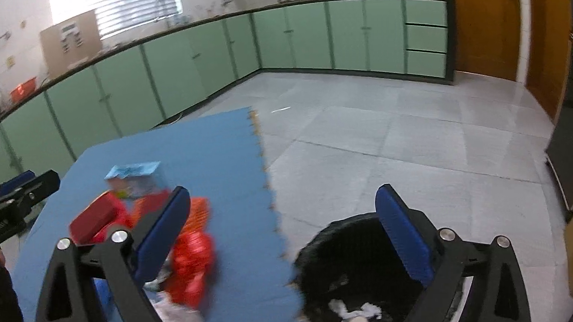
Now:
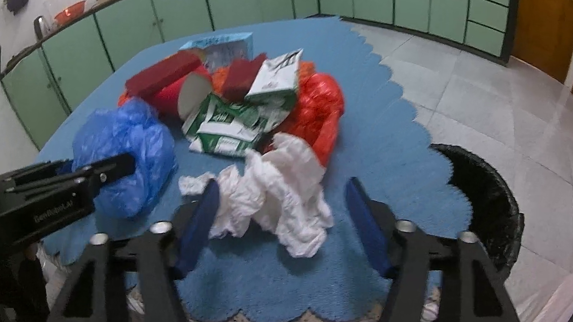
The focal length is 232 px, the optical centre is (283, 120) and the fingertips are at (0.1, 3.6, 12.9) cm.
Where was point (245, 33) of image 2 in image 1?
[154, 163]
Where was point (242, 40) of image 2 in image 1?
[150, 174]
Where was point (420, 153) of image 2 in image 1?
[277, 291]
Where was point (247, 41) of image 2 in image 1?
[155, 173]
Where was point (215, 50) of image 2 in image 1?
[133, 179]
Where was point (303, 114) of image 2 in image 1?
[179, 271]
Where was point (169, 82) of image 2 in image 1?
[98, 229]
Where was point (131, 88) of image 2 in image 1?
[74, 237]
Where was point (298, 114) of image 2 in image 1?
[176, 271]
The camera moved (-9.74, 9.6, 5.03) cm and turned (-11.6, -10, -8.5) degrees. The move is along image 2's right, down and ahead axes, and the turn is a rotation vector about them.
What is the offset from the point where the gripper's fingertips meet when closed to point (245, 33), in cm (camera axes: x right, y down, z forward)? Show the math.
In image 1: (154, 163)
Lens distortion: too large to triangulate
Estimated depth ≈ 31.2 cm
Right of the camera ≈ -5.4 cm
Down from the camera ≈ -12.4 cm
Offset = (right, down, depth) − fingertips = (-5.4, -12.4, 31.2) − (0.1, 3.6, 12.9) = (-5.5, -16.0, 18.3) cm
Between the fingers? no
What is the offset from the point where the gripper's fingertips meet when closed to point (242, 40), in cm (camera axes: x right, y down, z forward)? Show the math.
In image 1: (150, 174)
Lens distortion: too large to triangulate
Estimated depth ≈ 29.0 cm
Right of the camera ≈ -5.4 cm
Down from the camera ≈ -10.6 cm
Offset = (right, down, depth) − fingertips = (-5.4, -10.6, 29.0) − (0.1, 3.6, 12.9) = (-5.5, -14.2, 16.1) cm
Between the fingers? no
